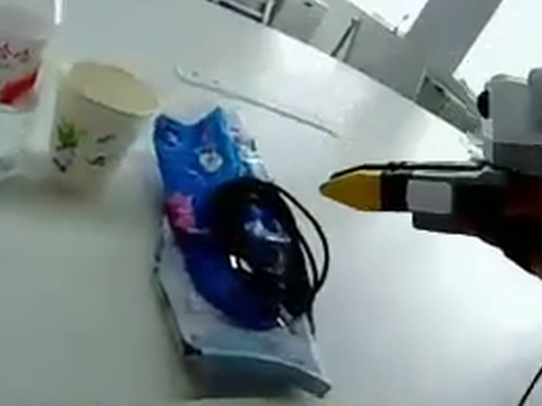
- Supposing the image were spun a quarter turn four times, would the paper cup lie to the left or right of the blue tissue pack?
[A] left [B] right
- A
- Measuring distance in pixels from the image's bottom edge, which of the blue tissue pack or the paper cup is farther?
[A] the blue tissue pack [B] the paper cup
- B
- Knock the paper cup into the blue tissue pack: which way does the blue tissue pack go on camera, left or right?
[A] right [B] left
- A
